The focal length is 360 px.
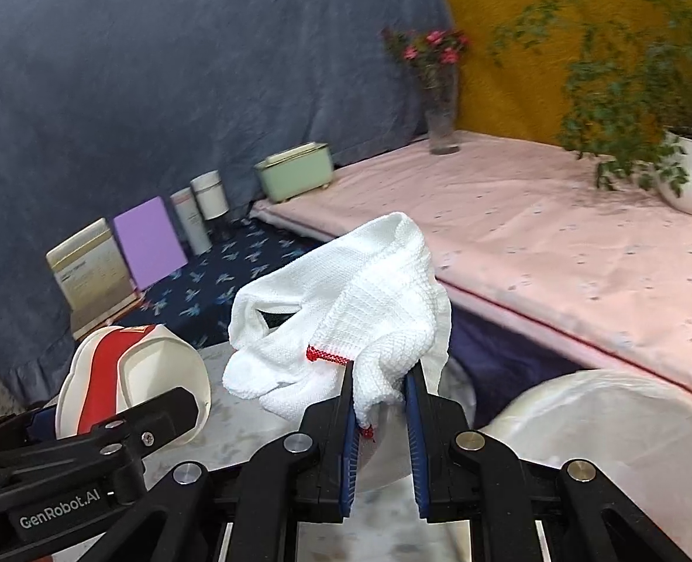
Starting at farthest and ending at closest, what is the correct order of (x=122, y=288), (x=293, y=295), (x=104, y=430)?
(x=122, y=288), (x=293, y=295), (x=104, y=430)

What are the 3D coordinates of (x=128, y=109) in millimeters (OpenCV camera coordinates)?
(-593, -451, 761)

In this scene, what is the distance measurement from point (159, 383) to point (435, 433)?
0.114m

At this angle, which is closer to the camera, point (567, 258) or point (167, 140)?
point (567, 258)

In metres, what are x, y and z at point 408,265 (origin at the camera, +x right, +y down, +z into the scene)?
(0.021, -0.005, 0.120)

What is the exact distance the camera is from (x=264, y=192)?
1.052 meters

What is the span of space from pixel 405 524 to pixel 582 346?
0.235 m

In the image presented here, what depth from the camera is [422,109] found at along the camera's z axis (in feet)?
3.737

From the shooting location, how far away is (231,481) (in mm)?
72

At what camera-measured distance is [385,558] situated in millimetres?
204

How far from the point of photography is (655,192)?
0.494 metres

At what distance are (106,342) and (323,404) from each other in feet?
0.444

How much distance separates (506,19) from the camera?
70.5cm

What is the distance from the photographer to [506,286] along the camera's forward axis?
379mm

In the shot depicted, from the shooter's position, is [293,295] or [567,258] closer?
[293,295]

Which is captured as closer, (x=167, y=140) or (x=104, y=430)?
(x=104, y=430)

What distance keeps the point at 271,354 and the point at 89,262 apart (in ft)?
3.142

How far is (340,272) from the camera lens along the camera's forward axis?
0.131 metres

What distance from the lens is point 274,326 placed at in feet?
0.480

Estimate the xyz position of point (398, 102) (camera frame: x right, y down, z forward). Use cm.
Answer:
(16.2, -59.9, 110.0)

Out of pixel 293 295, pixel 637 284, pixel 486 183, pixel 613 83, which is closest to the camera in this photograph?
pixel 293 295

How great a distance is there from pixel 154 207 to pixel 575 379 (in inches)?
41.08

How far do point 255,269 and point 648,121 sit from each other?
2.814 ft
